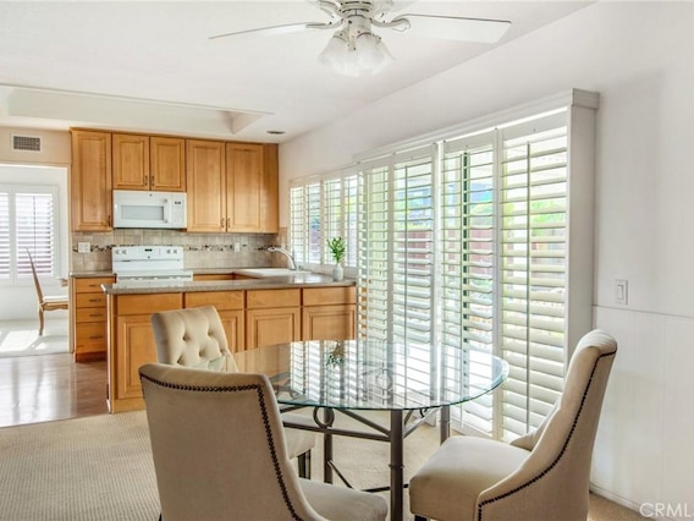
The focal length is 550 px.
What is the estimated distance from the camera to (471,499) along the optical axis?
1.75 meters

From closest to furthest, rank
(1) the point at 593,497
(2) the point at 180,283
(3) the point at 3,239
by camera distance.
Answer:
(1) the point at 593,497, (2) the point at 180,283, (3) the point at 3,239

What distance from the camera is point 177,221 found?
6308 millimetres

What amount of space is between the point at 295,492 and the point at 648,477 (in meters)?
1.78

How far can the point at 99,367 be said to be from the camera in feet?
17.8

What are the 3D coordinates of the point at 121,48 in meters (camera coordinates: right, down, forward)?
(-1.34, -1.26, 3.34)

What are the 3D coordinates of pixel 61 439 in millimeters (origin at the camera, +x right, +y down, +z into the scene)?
(-1749, 1099, 3458)

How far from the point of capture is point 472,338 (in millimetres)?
3288

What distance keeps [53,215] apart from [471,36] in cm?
772

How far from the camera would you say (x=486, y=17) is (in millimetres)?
2774

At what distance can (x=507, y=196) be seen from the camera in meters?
2.98

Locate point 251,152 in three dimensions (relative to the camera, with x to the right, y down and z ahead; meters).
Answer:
(-1.15, -1.30, 6.70)

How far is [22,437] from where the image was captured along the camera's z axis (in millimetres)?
3493

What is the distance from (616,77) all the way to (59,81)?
12.2 feet

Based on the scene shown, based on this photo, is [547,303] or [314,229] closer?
[547,303]

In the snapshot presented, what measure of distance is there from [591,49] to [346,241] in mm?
2879

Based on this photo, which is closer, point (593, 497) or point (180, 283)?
point (593, 497)

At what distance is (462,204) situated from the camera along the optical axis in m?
3.33

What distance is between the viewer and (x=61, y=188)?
8.33m

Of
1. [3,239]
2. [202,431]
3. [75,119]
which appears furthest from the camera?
[3,239]

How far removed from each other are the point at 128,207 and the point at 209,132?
1193 millimetres

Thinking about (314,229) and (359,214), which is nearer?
(359,214)

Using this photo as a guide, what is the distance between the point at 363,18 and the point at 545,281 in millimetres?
1547
